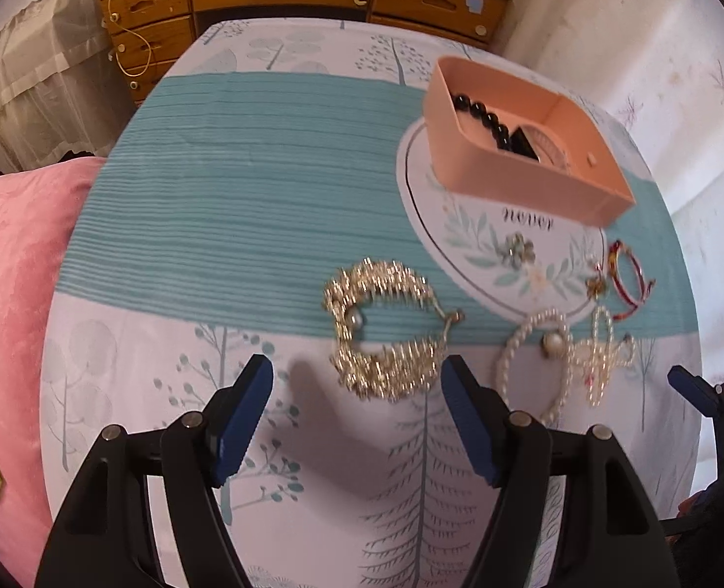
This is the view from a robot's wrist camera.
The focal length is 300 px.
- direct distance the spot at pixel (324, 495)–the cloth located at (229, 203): 17.3 cm
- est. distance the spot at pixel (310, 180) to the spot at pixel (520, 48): 67.7 cm
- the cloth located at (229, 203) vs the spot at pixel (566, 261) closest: the cloth located at (229, 203)
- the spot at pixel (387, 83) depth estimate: 23.0 cm
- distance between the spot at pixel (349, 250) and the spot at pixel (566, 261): 16.5 cm
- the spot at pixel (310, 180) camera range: 18.1 cm
